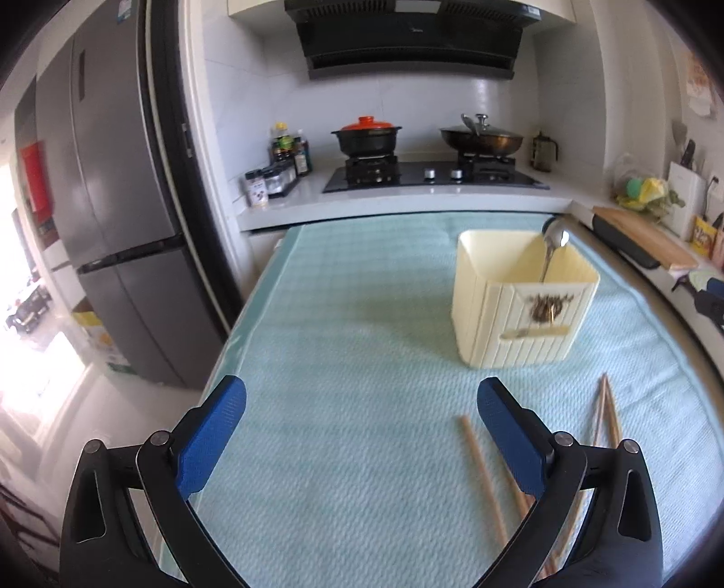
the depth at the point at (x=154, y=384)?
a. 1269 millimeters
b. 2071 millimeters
a
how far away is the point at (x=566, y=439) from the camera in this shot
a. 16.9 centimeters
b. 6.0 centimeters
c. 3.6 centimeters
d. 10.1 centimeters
b
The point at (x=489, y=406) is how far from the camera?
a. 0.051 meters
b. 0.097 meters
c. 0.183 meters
b
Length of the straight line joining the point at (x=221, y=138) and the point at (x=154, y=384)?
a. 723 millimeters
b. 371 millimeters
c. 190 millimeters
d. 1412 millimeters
d
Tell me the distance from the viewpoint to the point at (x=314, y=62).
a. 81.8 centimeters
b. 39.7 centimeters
a
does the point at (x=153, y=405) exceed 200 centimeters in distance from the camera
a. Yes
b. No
b
